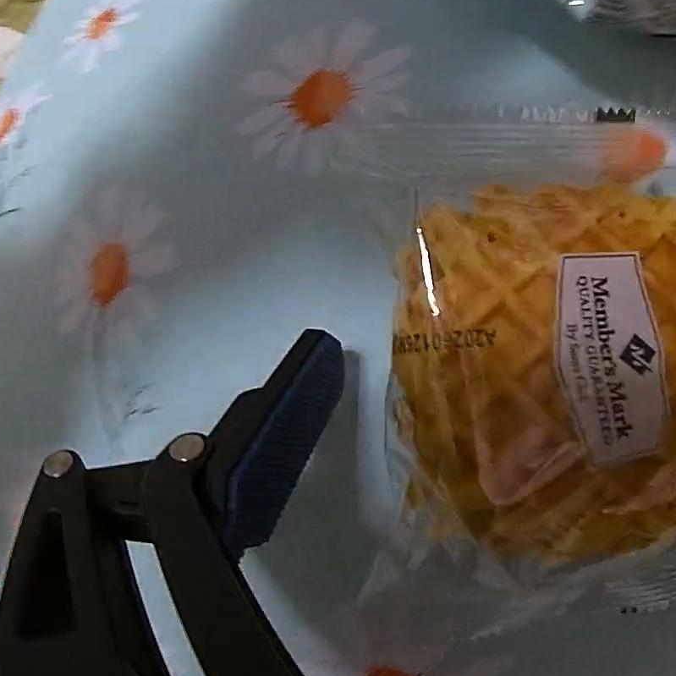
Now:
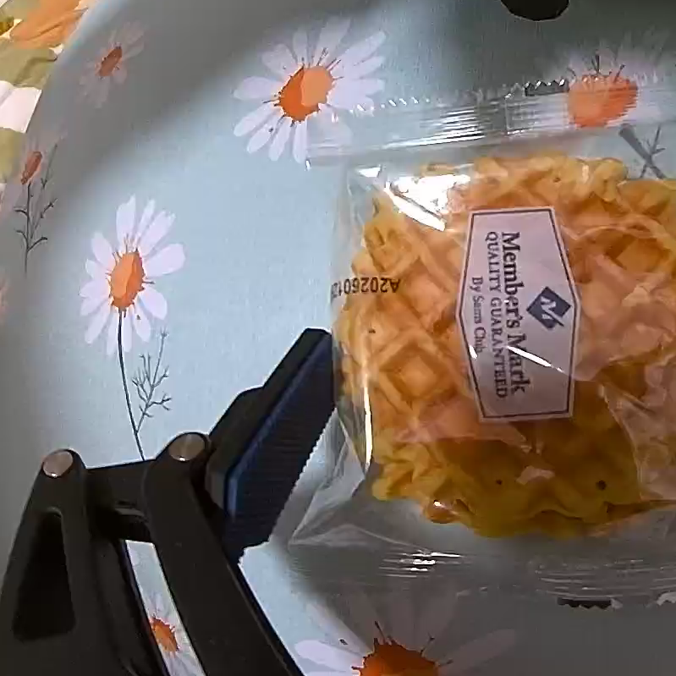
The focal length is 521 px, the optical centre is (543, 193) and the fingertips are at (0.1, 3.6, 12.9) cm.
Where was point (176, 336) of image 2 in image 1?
[167, 344]
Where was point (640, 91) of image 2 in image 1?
[671, 152]
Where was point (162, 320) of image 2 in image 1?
[149, 321]
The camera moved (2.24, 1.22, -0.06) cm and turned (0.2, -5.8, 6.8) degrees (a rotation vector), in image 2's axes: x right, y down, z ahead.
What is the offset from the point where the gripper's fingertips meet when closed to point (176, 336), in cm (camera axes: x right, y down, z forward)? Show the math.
Match in image 1: (167, 344)
Lens distortion: too large to triangulate
Depth ≈ 12.7 cm
Right of the camera ≈ -11.4 cm
Down from the camera ≈ 4.4 cm
From the fingertips = (right, down, depth) − fingertips = (-11.4, 4.4, 12.7) − (0.1, 3.6, 12.9) = (-11.5, 0.8, -0.2) cm
Between the fingers? no
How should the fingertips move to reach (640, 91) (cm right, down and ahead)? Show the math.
Match in image 1: (671, 152)
Lens distortion: small
Corrected for the turn = (671, 152) rotated by (-0.2, 5.8, -6.8) degrees = (722, 134)
Shift in x = 722 − 640 = 82 px
Pixels from centre = 722 − 543 = 179 px
Depth = (focal length × move right − pixels from centre × move ahead) / shift = (521 × 2.24 − 179 × (-0.06)) / 82 = (1167.04 − (-10.74)) / 82 = 1177.78 / 82 = 14.4 cm
Right of the camera = (x − centre x) × depth / focal length = (640 − 543) × 14.4 / 521 = 2.7 cm
Down from the camera = (y − centre y) × depth / focal length = (91 − 193) × 14.4 / 521 = -2.8 cm
From the fingertips = (right, down, depth) − fingertips = (2.7, -2.8, 14.4) − (0.1, 3.6, 12.9) = (2.6, -6.4, 1.5) cm
Between the fingers? no
